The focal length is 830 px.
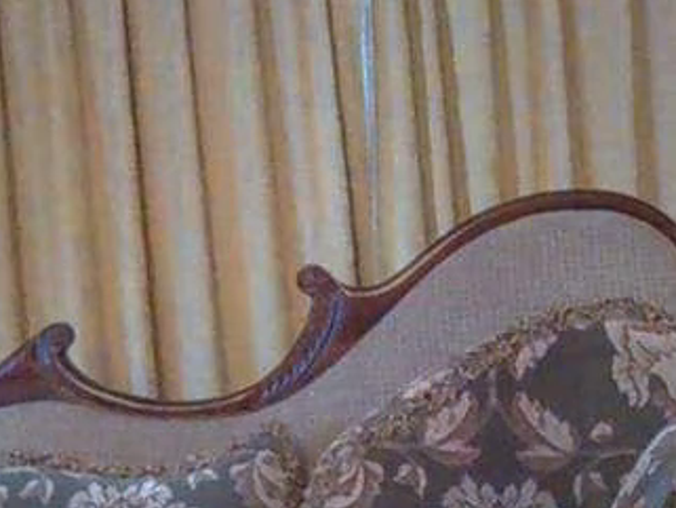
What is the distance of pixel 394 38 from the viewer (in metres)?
2.189

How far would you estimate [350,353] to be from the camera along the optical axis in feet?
5.517

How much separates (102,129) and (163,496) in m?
1.153

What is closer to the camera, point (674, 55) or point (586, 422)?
point (586, 422)

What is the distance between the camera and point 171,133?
7.315 feet

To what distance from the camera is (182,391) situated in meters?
2.243

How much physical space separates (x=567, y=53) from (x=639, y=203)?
684 millimetres

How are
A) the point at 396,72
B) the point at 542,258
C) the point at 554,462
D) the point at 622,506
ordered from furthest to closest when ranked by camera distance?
the point at 396,72
the point at 542,258
the point at 554,462
the point at 622,506

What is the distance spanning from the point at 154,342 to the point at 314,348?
0.709 metres

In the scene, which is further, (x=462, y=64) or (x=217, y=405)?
(x=462, y=64)

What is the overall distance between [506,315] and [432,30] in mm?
946

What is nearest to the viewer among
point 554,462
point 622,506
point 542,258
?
point 622,506

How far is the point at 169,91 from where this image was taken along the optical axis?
87.82 inches

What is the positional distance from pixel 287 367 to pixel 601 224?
690mm

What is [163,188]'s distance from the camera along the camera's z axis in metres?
2.233

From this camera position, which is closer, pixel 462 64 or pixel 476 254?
pixel 476 254

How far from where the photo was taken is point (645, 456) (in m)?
1.164

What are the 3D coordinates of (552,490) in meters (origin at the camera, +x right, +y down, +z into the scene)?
(0.353, 0.388, 1.328)

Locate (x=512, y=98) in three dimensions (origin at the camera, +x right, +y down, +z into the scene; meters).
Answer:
(0.457, -0.405, 2.223)

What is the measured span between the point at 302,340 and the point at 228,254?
1.981ft

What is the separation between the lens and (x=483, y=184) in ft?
7.283

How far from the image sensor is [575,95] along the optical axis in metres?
2.218

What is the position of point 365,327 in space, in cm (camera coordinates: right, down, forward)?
(5.6, 15.4, 169.4)
